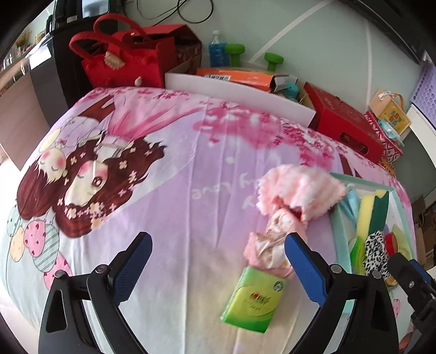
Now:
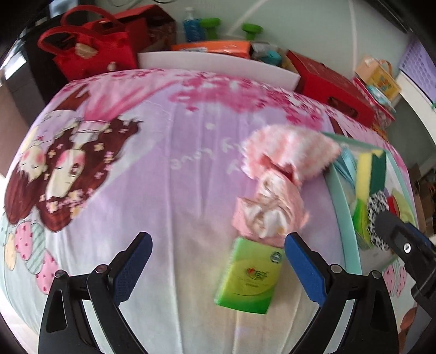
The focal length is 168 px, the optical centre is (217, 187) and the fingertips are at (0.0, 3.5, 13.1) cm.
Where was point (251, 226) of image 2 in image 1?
[260, 257]
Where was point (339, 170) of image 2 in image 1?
[344, 209]
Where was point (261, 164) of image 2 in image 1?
[274, 203]
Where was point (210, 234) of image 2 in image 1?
[223, 262]
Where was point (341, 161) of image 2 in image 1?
[346, 201]
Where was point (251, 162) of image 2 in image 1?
[265, 199]
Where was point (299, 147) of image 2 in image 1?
[309, 191]
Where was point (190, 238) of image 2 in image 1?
[205, 263]
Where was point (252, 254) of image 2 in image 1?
[258, 282]
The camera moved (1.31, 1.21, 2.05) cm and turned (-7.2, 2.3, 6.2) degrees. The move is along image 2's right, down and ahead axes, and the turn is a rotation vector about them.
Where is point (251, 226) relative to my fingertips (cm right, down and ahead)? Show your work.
Same point in image 1: (260, 257)
Lens distortion: small
Without the rotation = (260, 257) rotated by (7.2, -2.3, -6.2) degrees = (257, 228)
Parallax in x = 257 − 251 = 6 px, too small to triangulate
Estimated depth ≈ 14.3 cm
Right of the camera = (x − centre x) × depth / focal length = (251 − 217) × 14.3 / 168 = 2.9 cm
Down from the camera = (y − centre y) × depth / focal length = (226 − 187) × 14.3 / 168 = 3.3 cm
Offset = (right, down, depth) − fingertips = (2.9, 3.3, 14.3) − (0.0, 3.5, 13.1) = (2.9, -0.2, 1.2) cm
Between the fingers? maybe
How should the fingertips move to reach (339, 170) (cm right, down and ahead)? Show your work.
Same point in image 1: (344, 209)
Lens distortion: too large to triangulate
Estimated depth ≈ 21.3 cm
Right of the camera ≈ 19.5 cm
Down from the camera ≈ -2.7 cm
Offset = (right, down, depth) − fingertips = (19.5, -2.7, 21.3) − (0.0, 3.5, 13.1) = (19.5, -6.2, 8.2) cm
Between the fingers? no
